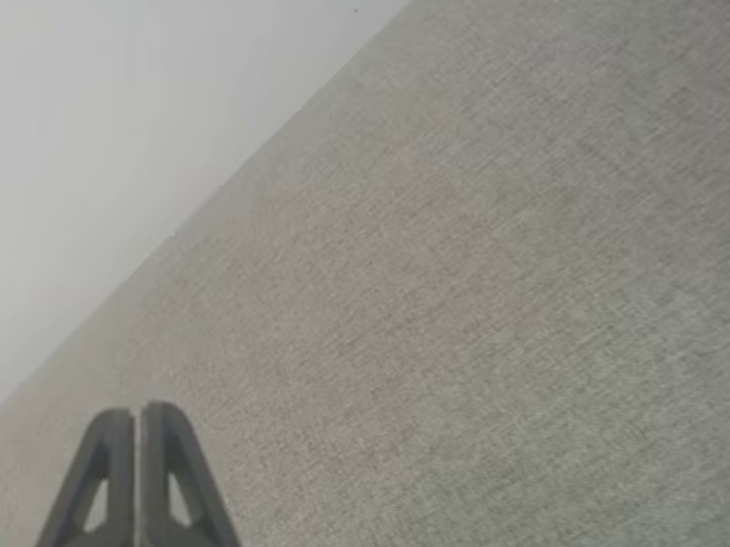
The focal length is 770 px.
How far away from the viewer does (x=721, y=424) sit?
0.184 metres

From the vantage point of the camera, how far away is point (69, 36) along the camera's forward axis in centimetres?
48.6

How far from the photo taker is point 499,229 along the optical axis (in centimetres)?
25.4

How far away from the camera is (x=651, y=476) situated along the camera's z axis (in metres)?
0.185

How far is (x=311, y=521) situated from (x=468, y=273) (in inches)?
3.43

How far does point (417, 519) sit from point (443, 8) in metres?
0.241

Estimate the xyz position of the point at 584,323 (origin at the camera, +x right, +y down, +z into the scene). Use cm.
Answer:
(5.2, 1.3, 21.6)

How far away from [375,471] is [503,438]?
37mm

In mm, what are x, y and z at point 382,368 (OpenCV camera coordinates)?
(5, 29, 247)

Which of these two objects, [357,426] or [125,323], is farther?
[125,323]

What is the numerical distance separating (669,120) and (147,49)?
0.373 meters

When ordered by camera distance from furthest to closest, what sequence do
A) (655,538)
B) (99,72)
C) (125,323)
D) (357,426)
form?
(99,72), (125,323), (357,426), (655,538)

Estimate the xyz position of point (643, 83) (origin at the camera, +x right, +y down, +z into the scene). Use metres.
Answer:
(0.077, -0.055, 0.255)

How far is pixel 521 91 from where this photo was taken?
291mm

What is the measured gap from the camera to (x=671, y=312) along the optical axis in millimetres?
204

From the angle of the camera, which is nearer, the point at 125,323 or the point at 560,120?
the point at 560,120

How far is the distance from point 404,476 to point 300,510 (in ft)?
0.117

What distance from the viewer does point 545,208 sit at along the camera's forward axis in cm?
24.8

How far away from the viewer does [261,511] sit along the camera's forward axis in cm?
24.1

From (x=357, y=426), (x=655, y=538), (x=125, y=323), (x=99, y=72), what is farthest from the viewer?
(x=99, y=72)

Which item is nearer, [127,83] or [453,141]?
[453,141]

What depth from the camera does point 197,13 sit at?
53.2cm

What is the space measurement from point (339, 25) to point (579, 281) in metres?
0.414
